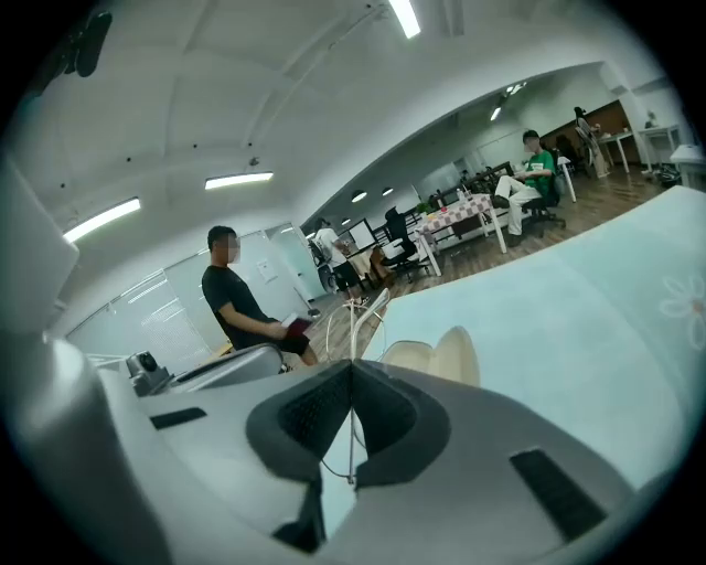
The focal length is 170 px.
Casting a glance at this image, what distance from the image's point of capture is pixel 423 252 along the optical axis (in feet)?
6.549

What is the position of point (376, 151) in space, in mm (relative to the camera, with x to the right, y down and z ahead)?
(423, -2257, 2485)

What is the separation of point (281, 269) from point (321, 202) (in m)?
1.748

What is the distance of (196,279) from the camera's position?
2.209m

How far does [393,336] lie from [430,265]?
247.9 cm

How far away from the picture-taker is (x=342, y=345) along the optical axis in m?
1.857

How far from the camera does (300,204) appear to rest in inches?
149.83

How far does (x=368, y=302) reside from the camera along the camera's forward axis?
255.8 cm

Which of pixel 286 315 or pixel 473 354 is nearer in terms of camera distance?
pixel 473 354

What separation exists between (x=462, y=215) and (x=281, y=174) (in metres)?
4.037

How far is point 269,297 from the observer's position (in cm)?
312.3

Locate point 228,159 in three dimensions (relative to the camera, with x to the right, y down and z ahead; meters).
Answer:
(-2.083, -2.036, 2.047)

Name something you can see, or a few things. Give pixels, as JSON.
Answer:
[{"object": "thin wire glasses", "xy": [351, 332]}]

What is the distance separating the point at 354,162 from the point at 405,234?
173.8 centimetres

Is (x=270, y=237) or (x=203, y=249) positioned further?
(x=270, y=237)

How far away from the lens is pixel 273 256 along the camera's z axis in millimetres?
3415

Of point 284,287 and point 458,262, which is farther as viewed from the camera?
point 284,287

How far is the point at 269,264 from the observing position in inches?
130.37
